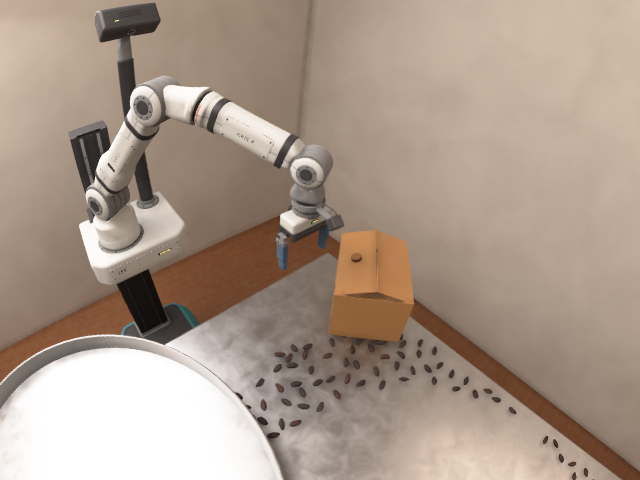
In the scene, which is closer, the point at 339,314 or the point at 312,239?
the point at 339,314

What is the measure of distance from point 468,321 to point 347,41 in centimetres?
190.7

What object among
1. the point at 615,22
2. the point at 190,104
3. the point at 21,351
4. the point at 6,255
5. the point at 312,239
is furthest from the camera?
the point at 312,239

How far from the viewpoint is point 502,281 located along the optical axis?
5.301 feet

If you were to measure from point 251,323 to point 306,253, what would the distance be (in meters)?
1.47

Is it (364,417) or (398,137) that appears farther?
(398,137)

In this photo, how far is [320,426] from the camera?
74.8 cm

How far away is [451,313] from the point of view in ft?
6.50

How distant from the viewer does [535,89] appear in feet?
3.63

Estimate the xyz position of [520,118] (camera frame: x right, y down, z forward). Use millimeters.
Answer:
(914, -554, 1221)

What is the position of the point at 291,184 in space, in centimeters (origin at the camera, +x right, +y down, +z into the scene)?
(-23.5, -45.8, 265.4)

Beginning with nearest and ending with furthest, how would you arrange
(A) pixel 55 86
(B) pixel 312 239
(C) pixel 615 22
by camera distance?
1. (C) pixel 615 22
2. (A) pixel 55 86
3. (B) pixel 312 239

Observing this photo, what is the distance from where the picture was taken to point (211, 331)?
0.93 meters

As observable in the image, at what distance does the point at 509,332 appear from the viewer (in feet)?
5.51

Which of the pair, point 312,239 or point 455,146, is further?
point 312,239

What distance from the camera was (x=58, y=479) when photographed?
466mm

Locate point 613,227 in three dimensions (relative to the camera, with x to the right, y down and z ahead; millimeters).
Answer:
(1318, -56, 1044)

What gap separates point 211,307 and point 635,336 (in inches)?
96.94

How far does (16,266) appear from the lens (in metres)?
1.28

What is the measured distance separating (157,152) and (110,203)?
1034mm

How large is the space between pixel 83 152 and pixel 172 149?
952mm

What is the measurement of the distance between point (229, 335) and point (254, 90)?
62.32 inches

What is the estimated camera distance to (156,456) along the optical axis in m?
0.60
